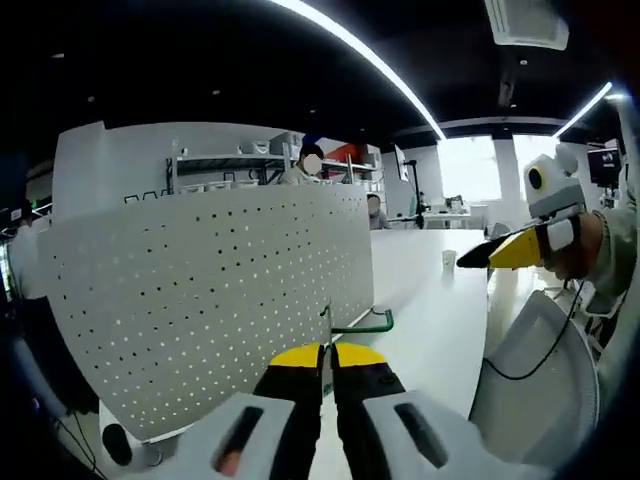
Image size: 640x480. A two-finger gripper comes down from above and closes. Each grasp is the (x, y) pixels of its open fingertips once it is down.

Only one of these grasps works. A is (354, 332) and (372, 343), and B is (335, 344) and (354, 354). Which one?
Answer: A

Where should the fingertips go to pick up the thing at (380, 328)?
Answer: [[365, 333], [385, 335]]

